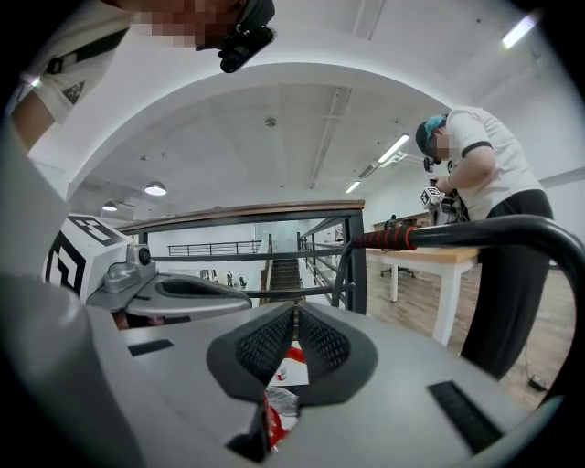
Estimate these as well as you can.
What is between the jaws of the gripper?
A red and white object, possibly a wrapper

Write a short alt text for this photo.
A fisheye view from a gripper in a bright white room, with people wearing head-mounted gear near a railing and a staircase.

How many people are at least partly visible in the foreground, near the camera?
Two people

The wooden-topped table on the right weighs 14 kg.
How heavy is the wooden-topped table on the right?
The wooden-topped table on the right weighs 14 kg.

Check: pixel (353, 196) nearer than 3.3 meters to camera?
no

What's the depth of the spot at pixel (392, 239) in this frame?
approximately 0.21 meters

